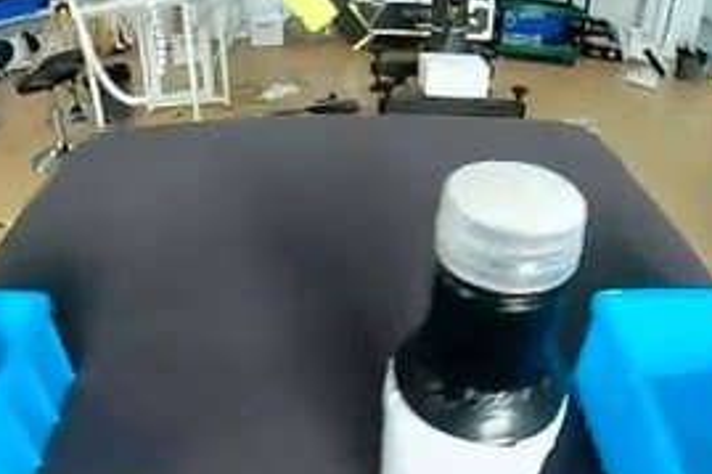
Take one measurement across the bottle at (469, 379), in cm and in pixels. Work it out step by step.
Real size ≈ 5.8 cm
Endpoints: (389, 371), (565, 390)
Size in the image = sqrt((565 - 389)^2 + (390 - 371)^2) = 177 px
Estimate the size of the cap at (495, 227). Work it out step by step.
Real size ≈ 3.8 cm
Endpoints: (438, 227), (583, 227)
Size in the image = 583 - 438 = 145 px
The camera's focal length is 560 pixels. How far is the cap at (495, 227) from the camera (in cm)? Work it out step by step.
Distance = focal length * real size / size in the image = 560 * 3.8 / 145 = 14.7 cm
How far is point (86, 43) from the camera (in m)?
0.49
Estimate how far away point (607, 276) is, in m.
0.45
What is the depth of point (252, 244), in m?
0.47
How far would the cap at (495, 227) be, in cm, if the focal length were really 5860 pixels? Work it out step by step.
Distance = focal length * real size / size in the image = 5860 * 3.8 / 145 = 153.6 cm
